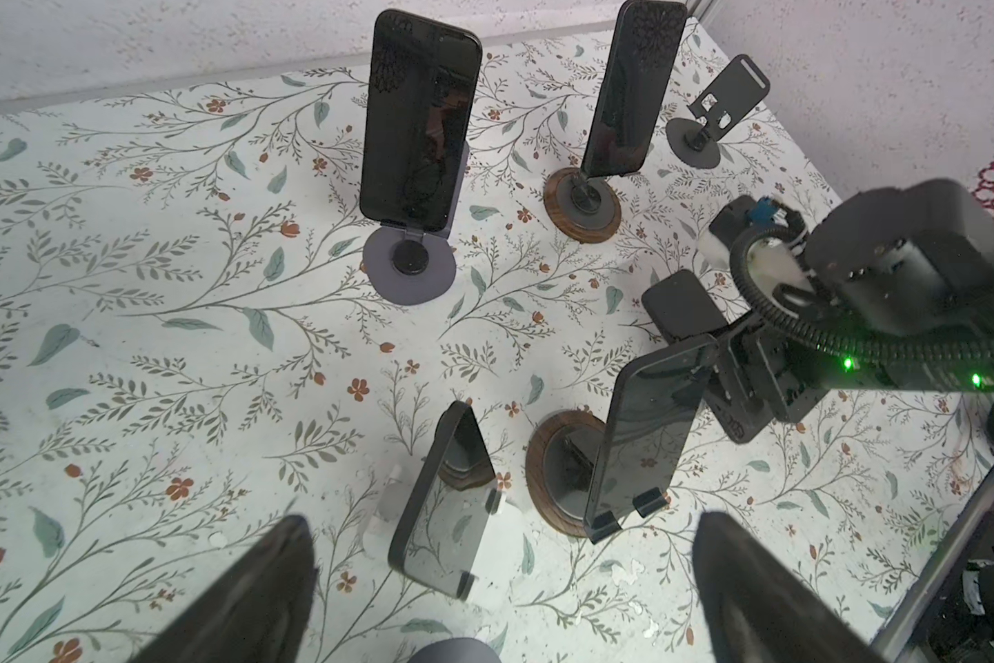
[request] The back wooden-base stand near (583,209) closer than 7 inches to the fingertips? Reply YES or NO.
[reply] NO
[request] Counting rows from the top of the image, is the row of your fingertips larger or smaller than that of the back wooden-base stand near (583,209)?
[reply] larger
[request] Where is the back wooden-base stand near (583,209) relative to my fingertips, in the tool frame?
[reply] right 3.4 inches, down 3.2 inches, forward 16.7 inches
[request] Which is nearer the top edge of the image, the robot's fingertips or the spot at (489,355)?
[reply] the spot at (489,355)
